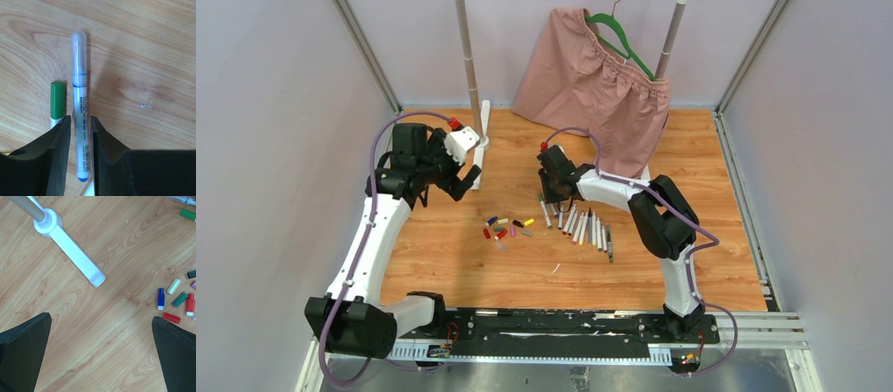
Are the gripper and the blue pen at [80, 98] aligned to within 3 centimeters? yes
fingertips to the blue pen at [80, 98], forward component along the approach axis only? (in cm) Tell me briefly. That'd be 1.2 centimeters.
